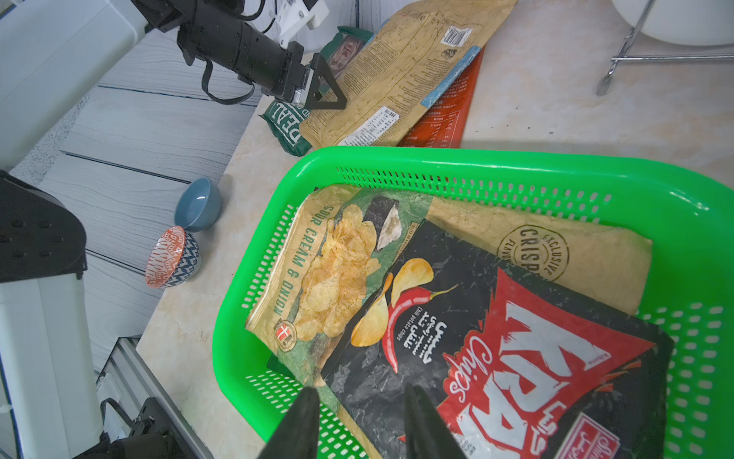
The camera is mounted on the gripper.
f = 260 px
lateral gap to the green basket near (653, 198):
17.0cm right.
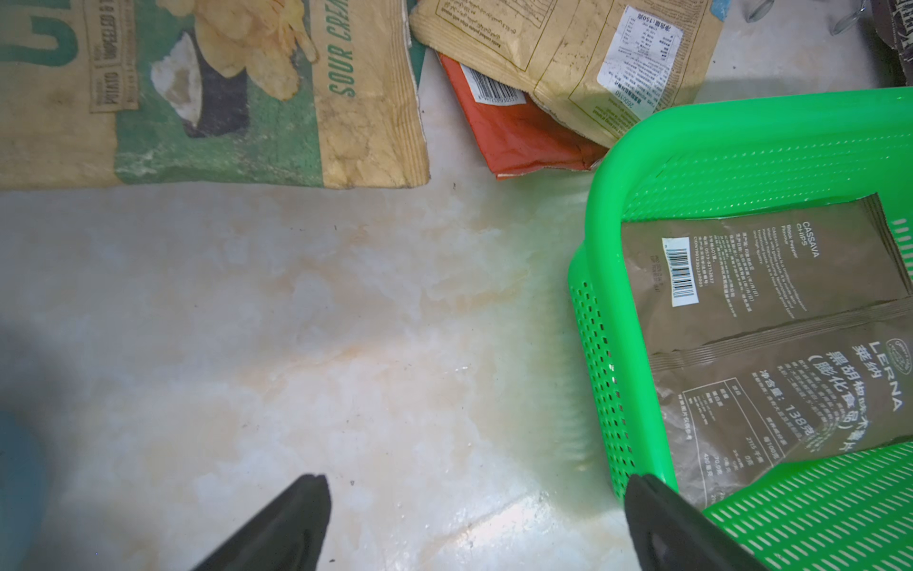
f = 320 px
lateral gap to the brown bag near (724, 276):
20.2cm right.
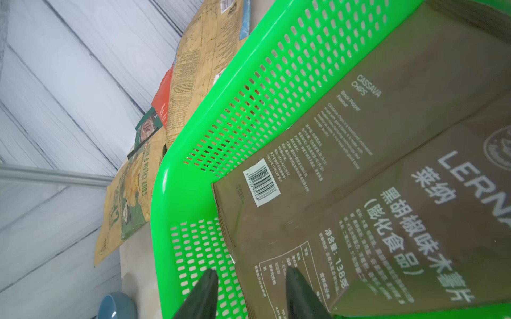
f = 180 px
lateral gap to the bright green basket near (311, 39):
5.0cm right.
